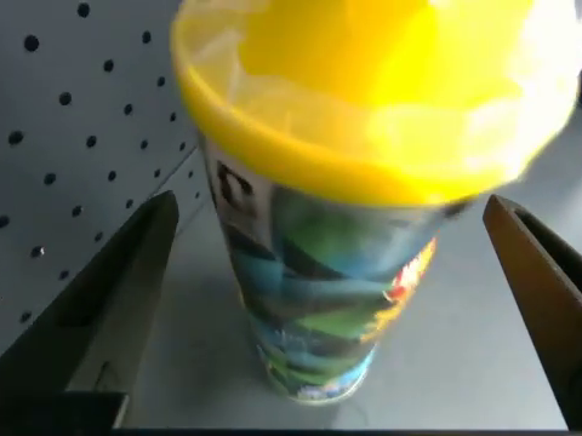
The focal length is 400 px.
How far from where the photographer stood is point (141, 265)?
0.100m

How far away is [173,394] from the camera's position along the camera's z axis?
0.230 meters

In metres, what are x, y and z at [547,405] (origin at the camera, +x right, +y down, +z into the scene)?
(0.145, 0.106, 0.219)

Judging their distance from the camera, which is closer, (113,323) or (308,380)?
(113,323)

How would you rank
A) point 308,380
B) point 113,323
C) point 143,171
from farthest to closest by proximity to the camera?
1. point 143,171
2. point 308,380
3. point 113,323

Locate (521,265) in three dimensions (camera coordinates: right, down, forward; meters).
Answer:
(0.061, 0.013, 0.103)

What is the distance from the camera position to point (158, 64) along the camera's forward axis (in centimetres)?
21.9

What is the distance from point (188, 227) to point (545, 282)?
0.799 feet

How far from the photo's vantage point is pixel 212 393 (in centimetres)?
23.0

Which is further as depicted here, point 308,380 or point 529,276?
point 308,380

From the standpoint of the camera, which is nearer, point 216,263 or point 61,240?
point 61,240

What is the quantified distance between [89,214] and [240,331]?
0.110m

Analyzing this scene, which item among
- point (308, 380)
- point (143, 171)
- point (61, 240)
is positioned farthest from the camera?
point (143, 171)

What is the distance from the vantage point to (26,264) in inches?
7.34

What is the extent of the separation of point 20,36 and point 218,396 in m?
0.195

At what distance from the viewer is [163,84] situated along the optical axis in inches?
8.98

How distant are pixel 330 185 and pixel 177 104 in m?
0.207

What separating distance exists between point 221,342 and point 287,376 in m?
0.080

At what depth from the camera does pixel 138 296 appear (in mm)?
98

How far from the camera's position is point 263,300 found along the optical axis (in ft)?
0.358

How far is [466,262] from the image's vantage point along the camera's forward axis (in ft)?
0.892

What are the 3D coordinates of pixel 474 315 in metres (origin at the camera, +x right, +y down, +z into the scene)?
(0.117, 0.062, 0.250)

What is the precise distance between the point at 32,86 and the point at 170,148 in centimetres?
9.5
